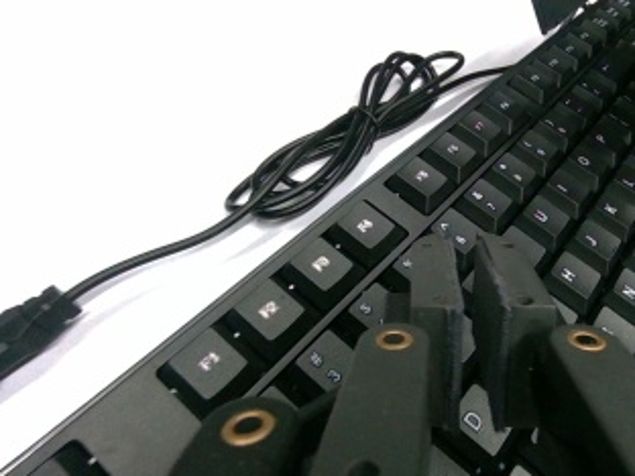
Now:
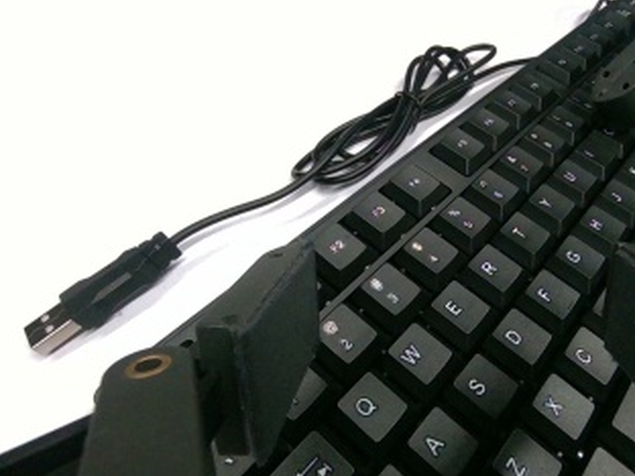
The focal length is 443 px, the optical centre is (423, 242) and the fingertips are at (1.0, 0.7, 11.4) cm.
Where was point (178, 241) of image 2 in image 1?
[76, 295]
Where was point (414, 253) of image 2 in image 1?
[360, 316]
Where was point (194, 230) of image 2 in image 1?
[98, 281]
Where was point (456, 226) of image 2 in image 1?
[411, 280]
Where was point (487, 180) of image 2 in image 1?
[448, 221]
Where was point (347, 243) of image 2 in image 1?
[281, 304]
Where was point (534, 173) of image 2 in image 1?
[501, 213]
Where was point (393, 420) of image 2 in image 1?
out of view
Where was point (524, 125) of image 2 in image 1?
[491, 152]
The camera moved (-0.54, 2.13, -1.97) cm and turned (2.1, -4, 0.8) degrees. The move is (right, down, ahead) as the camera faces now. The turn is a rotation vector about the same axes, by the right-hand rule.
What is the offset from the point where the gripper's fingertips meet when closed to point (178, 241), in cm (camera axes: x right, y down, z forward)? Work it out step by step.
Same point in image 1: (76, 295)
Lens distortion: small
Corrected for the turn = (76, 295) rotated by (-2.1, 4, -0.8) degrees = (123, 313)
Parallax in y = 313 - 241 = 72 px
Pixels from centre = 313 - 242 = 71 px
Depth = (focal length × move down - pixels from centre × move ahead) / parallax = (443 × 2.13 - 71 × (-1.97)) / 72 = (943.59 - (-139.87)) / 72 = 1083.46 / 72 = 15.0 cm
Right of the camera = (x - centre x) × depth / focal length = (178 - 423) × 15.0 / 443 = -8.3 cm
Down from the camera = (y - centre y) × depth / focal length = (241 - 242) × 15.0 / 443 = 0.0 cm
Offset = (right, down, depth) - fingertips = (-8.3, 0.0, 15.0) - (1.0, 0.7, 11.4) = (-9.3, -0.7, 3.6) cm
Between the fingers? no
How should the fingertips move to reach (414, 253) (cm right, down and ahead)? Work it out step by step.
Same point in image 1: (360, 316)
Lens distortion: small
Corrected for the turn = (360, 316) rotated by (-2.1, 4, -0.8) degrees = (392, 333)
Parallax in y = 333 - 253 = 80 px
Pixels from centre = 333 - 242 = 91 px
Depth = (focal length × move down - pixels from centre × move ahead) / parallax = (443 × 2.13 - 91 × (-1.97)) / 80 = (943.59 - (-179.27)) / 80 = 1122.86 / 80 = 14.0 cm
Right of the camera = (x - centre x) × depth / focal length = (414 - 423) × 14.0 / 443 = -0.3 cm
Down from the camera = (y - centre y) × depth / focal length = (253 - 242) × 14.0 / 443 = 0.3 cm
Offset = (right, down, depth) - fingertips = (-0.3, 0.3, 14.0) - (1.0, 0.7, 11.4) = (-1.3, -0.4, 2.6) cm
Between the fingers? no
